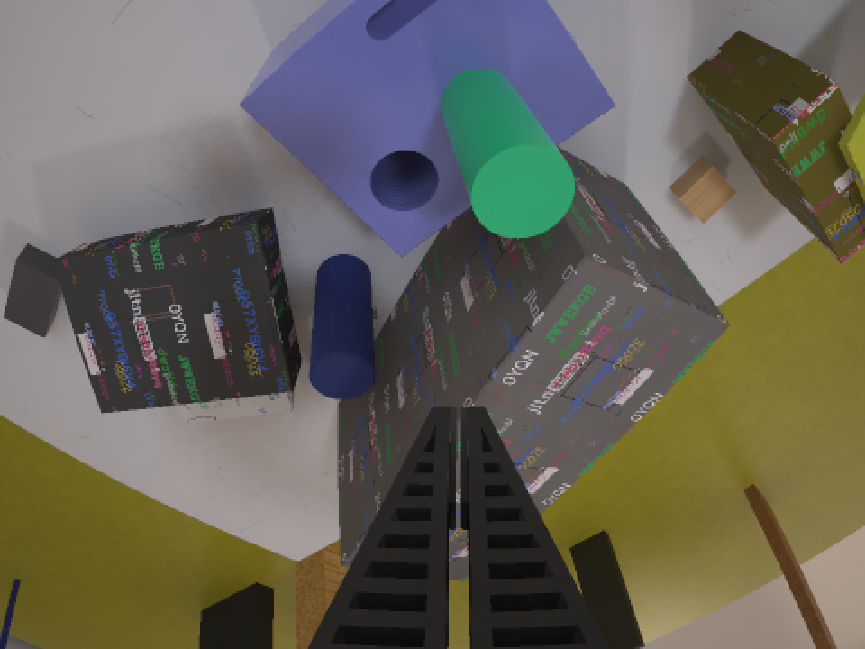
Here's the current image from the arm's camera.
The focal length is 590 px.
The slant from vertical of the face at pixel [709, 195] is 90 deg.
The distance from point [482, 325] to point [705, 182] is 15.7 centimeters.
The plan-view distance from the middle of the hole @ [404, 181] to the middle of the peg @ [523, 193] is 3.8 centimeters.
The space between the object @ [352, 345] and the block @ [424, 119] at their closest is 5.1 centimeters.
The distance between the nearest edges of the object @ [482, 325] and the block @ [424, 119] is 1.4 centimeters.
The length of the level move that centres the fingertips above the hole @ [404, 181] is 0.4 centimeters.
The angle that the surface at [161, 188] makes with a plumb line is 90 deg.
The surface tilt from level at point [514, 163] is 0 deg.
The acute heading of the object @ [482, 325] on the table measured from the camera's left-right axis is 62 deg.
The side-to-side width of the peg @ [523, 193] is 2.6 centimeters.
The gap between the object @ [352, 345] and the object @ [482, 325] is 1.9 centimeters.
